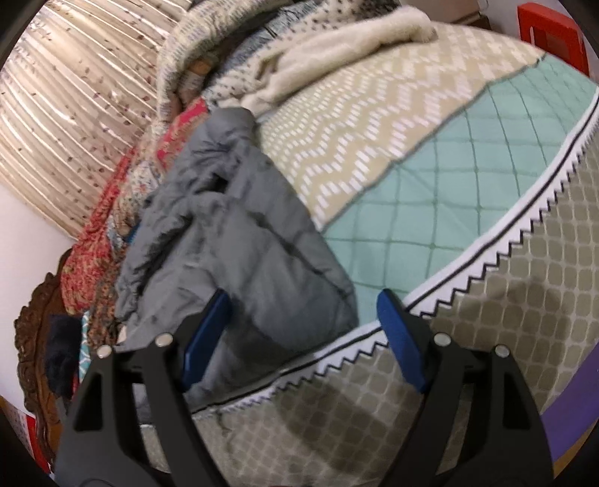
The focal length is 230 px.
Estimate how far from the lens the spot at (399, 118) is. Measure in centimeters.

15.8

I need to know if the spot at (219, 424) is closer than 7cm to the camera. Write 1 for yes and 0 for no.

0

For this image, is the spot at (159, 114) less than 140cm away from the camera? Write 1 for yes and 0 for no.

1

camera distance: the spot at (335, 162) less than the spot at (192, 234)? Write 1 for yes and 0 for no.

1

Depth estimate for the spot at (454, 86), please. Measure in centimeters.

13.2

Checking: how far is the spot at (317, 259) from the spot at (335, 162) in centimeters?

8.8

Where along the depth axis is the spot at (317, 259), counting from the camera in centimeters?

14.8

